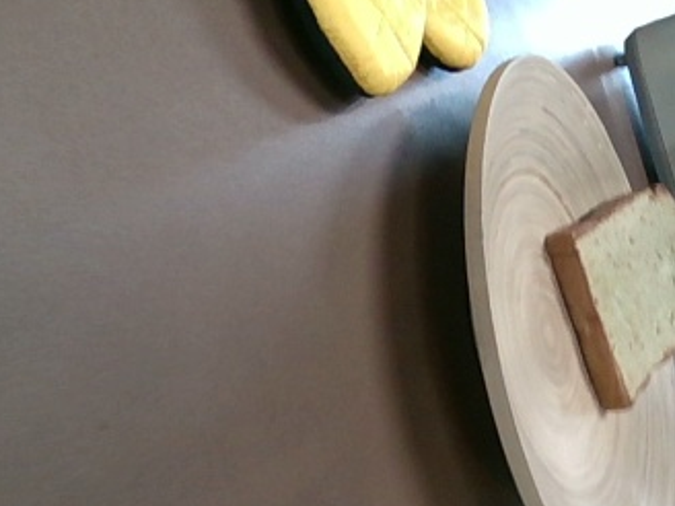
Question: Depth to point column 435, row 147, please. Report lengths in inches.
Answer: ~16.1 in

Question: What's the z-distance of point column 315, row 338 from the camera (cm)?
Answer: ~28.5 cm

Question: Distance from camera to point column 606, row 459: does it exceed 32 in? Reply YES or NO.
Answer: NO

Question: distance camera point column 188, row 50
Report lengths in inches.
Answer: ~10.5 in

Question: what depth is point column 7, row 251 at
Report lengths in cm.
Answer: ~19.4 cm

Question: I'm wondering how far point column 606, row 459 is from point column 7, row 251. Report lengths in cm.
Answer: ~36.5 cm

